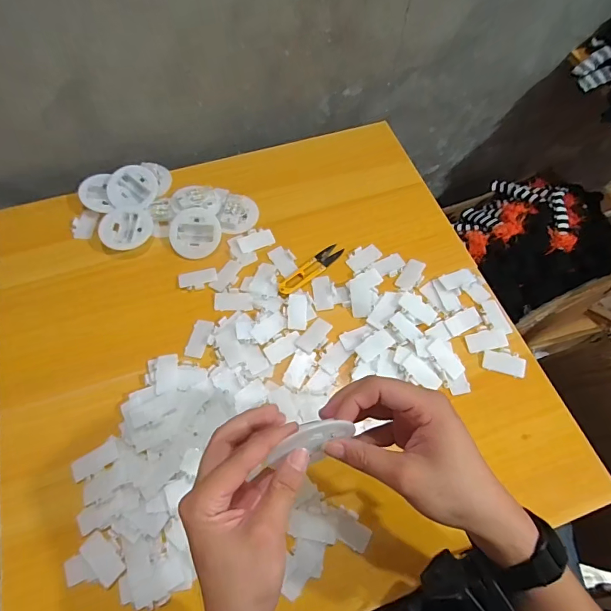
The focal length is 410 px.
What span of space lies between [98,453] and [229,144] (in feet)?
1.612

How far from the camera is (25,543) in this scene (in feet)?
1.257

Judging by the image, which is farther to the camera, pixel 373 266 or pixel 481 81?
pixel 481 81

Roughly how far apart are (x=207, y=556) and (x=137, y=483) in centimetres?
19.6

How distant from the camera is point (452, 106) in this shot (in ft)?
2.559

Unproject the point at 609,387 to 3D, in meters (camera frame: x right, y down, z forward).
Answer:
(0.354, 0.096, 0.475)

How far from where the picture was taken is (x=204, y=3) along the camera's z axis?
1.645ft

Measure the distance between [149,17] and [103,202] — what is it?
231mm

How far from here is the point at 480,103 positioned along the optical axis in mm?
792

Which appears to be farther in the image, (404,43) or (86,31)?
(404,43)

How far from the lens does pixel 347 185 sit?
621mm

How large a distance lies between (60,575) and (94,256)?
36.3 centimetres

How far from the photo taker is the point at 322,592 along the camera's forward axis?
36.8cm

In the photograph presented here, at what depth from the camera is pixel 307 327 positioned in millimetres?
497

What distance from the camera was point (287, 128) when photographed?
0.696 meters

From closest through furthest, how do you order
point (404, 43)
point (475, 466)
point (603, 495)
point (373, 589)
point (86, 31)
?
1. point (475, 466)
2. point (373, 589)
3. point (603, 495)
4. point (86, 31)
5. point (404, 43)

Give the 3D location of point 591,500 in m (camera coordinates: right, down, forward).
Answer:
(0.290, 0.199, 0.411)

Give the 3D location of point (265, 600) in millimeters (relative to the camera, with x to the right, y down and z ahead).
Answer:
(-24, 175, 238)

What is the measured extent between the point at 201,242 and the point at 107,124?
0.228 metres

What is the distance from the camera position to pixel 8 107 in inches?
20.68

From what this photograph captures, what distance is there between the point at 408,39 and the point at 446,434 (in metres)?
0.609

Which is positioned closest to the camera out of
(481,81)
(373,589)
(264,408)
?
(264,408)

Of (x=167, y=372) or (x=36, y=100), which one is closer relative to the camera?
(x=167, y=372)
